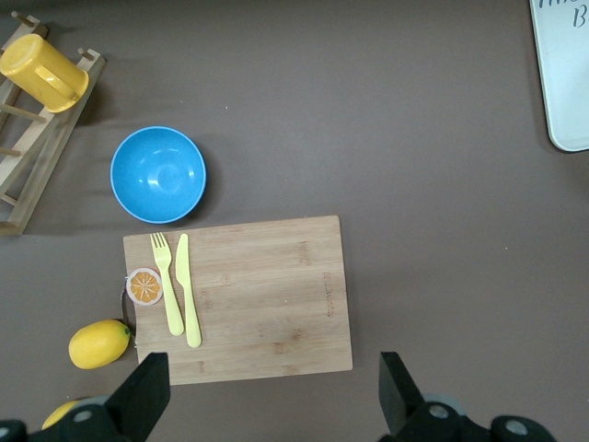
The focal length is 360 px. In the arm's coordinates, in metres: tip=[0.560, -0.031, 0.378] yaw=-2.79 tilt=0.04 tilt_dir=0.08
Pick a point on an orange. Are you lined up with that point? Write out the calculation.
Orange: pixel (144, 281)
Where the gripper would land: (299, 247)
Gap right in the picture: about -0.236 m
Gap up in the picture: about -0.049 m
Picture right, in the arm's axes = (cos(yaw), sin(yaw)) = (cos(-2.79), sin(-2.79)) = (-0.939, -0.344)
Picture up, in the arm's axes = (-sin(yaw), cos(yaw)) = (0.344, -0.939)
Move = gap right * picture right + gap up * picture up = -0.236 * (-0.939, -0.344) + (-0.049) * (0.344, -0.939) = (0.205, 0.127) m
Target = tip + move = (0.560, -0.031) + (0.205, 0.127) = (0.765, 0.096) m
Length of the move = sqrt(0.205^2 + 0.127^2) = 0.241 m
Lined up (within 0.02 m)? 0.241 >= 0.02, so no
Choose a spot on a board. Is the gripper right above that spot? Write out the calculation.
Board: pixel (269, 280)
Where the gripper would land: (299, 247)
Gap right in the picture: about -0.047 m
Gap up in the picture: about -0.050 m
Picture right, in the arm's axes = (cos(yaw), sin(yaw)) = (cos(-2.79), sin(-2.79)) = (-0.939, -0.344)
Picture up, in the arm's axes = (-sin(yaw), cos(yaw)) = (0.344, -0.939)
Move = gap right * picture right + gap up * picture up = -0.047 * (-0.939, -0.344) + (-0.050) * (0.344, -0.939) = (0.027, 0.063) m
Target = tip + move = (0.560, -0.031) + (0.027, 0.063) = (0.587, 0.032) m
Length of the move = sqrt(0.027^2 + 0.063^2) = 0.069 m
Lined up (within 0.02 m)? 0.069 >= 0.02, so no
